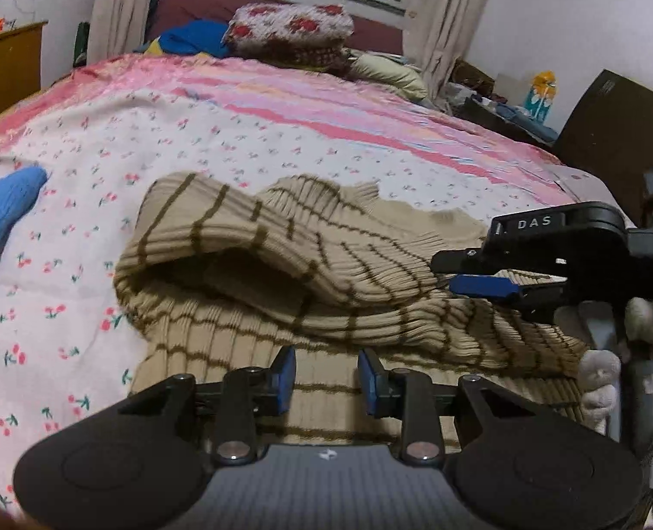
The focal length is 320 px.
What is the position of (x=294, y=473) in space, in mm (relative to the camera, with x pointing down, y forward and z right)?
(40, 52, -6)

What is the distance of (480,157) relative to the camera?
0.643 m

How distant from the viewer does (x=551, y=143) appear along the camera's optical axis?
1196 mm

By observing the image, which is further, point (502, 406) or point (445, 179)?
point (445, 179)

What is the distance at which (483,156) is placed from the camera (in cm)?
66.3

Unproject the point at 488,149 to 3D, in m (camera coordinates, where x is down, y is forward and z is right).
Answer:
(-0.310, 0.737, 0.424)

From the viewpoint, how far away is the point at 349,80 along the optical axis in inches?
54.24

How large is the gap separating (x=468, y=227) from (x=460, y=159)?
31.8 cm

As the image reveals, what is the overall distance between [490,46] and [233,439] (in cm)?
246.9

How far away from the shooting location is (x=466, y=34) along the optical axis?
61.44 inches

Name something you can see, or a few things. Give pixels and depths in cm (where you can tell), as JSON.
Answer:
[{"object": "pink striped quilt", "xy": [324, 114], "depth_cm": 54.5}, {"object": "white cherry-print sheet", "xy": [65, 248], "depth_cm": 17.4}, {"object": "blue garment", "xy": [4, 209]}]

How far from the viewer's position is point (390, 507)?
43 mm

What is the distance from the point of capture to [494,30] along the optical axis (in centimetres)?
153.0

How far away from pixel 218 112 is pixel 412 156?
0.303 m

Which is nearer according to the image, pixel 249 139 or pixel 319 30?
pixel 249 139

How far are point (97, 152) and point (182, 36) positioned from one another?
1575mm

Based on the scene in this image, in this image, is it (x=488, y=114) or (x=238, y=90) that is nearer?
(x=238, y=90)

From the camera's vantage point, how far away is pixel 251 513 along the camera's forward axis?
41 mm
